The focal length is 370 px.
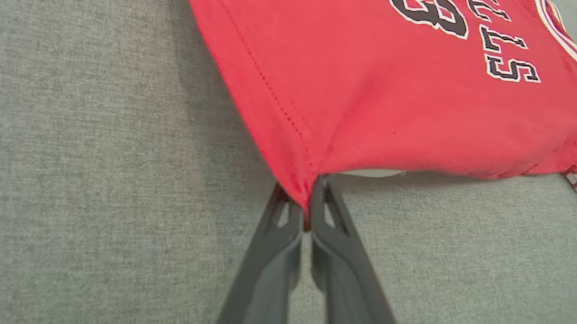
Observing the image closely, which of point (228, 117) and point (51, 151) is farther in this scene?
point (228, 117)

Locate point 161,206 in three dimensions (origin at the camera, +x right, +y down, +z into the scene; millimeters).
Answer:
(-45, 16, 131)

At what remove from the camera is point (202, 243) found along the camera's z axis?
134mm

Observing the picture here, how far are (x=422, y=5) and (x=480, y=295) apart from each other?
193 millimetres

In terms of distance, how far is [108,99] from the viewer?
13.5 cm

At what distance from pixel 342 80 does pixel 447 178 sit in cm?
8.6

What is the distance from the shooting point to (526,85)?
27.9 cm

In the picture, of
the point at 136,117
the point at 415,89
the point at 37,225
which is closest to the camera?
the point at 37,225

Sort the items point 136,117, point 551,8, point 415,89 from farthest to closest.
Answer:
point 551,8 → point 415,89 → point 136,117

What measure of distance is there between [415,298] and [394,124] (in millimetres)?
85

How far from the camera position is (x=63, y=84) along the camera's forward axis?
130mm

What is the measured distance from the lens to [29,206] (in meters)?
0.113

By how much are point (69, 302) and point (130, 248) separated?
0.91 inches

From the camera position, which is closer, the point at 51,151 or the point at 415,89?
the point at 51,151

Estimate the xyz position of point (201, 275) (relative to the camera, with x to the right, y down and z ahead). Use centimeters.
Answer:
(-3.1, 4.0, 13.1)

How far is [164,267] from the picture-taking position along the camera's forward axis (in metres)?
0.126

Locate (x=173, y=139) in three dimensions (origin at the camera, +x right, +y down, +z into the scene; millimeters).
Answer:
(-44, -9, 141)

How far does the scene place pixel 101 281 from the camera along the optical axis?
0.117m

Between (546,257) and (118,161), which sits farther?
(546,257)

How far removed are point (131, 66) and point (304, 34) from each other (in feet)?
0.264

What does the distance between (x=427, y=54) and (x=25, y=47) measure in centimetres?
21.0

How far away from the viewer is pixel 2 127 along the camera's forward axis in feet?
0.383

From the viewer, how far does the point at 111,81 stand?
138 millimetres
